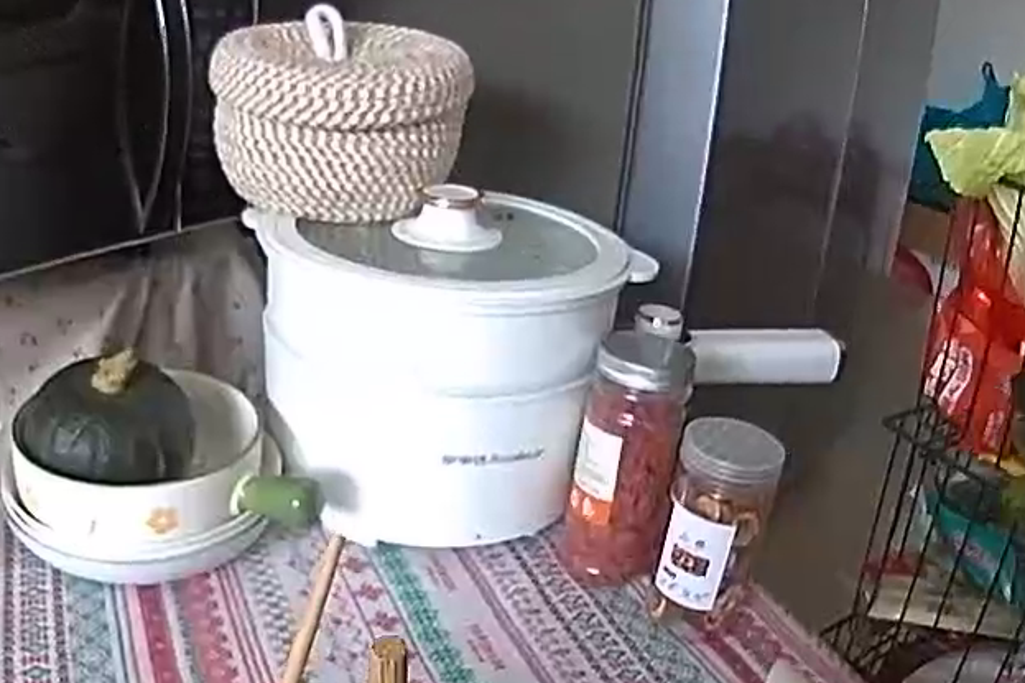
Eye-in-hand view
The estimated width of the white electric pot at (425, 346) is 0.20 m.
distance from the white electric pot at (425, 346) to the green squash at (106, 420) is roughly 0.19 m
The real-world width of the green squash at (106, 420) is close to 0.11 m.
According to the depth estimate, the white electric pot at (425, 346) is 0.56 m from the camera.
